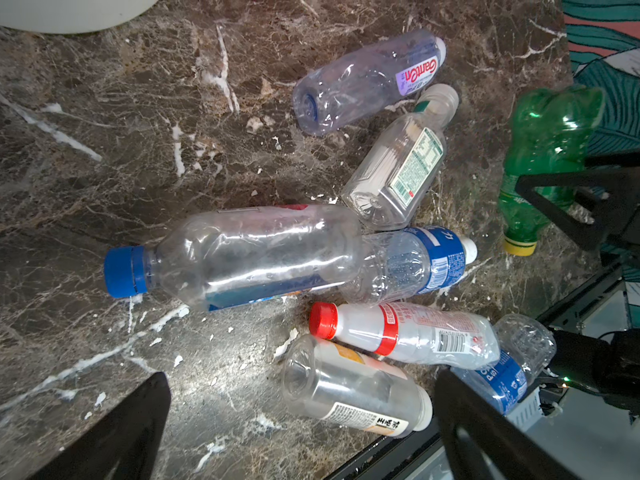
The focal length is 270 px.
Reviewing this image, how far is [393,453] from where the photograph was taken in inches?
12.58

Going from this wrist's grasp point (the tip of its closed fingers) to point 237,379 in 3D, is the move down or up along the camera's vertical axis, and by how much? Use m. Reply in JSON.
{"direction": "down", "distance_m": 0.067}

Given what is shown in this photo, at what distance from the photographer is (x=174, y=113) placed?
0.210m

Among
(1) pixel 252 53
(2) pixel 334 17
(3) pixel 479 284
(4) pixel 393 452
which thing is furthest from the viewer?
(3) pixel 479 284

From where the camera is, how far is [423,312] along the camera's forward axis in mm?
279

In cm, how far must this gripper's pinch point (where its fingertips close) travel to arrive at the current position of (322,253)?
11.5

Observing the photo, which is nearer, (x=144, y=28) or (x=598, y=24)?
(x=144, y=28)

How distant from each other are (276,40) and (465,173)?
0.285 metres

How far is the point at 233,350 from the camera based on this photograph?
23.4cm

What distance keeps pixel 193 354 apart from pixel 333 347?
11.8 centimetres

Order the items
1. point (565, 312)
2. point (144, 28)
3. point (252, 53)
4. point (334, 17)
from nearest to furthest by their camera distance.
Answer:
point (144, 28), point (252, 53), point (334, 17), point (565, 312)

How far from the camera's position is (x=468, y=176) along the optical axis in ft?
1.251

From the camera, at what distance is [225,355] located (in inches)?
9.10

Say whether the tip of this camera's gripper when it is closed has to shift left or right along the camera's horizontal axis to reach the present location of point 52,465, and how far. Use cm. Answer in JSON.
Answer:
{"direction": "left", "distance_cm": 5.0}

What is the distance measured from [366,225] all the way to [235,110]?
16.6 cm

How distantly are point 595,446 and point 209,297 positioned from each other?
728mm

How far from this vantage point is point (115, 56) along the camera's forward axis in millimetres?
190

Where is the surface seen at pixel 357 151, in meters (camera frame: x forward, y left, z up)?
(0.295, -0.039, 0.091)

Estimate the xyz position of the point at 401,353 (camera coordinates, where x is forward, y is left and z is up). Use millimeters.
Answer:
(266, -75, -100)

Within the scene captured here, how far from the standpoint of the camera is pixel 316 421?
274 millimetres

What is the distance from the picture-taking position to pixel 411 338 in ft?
0.860

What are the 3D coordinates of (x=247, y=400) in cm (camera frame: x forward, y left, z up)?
(24.0, 6.6, -13.3)

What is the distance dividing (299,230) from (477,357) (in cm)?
22.8

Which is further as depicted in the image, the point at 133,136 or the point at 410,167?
the point at 410,167

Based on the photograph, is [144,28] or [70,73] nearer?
[70,73]

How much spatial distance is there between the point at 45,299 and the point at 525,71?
2.131 ft

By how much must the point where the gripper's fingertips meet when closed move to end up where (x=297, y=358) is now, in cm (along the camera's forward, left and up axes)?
(14.4, 1.3, -4.9)
